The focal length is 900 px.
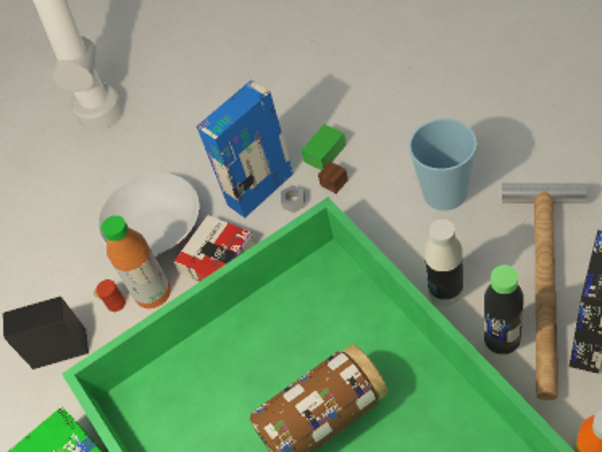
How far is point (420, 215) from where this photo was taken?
1.23m

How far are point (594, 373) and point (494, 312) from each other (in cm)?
15.7

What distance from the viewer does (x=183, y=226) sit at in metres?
1.28

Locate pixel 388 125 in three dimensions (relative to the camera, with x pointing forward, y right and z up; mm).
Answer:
(1338, 129, 148)

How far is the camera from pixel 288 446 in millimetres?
996

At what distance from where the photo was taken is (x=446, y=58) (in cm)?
139.6

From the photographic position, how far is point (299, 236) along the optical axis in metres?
1.18

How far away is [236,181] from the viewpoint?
1222 millimetres

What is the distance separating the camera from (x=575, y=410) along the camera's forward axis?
103.3cm

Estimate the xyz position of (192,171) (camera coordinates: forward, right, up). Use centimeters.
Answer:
(134.8, -15.9, 7.9)

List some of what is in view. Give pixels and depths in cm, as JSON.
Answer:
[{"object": "bottle", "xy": [444, 263], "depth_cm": 106.7}, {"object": "block", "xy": [323, 147], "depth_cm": 129.7}, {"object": "box", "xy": [212, 247], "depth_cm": 122.3}]

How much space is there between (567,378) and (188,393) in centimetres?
46.6

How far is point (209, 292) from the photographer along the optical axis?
1144 mm
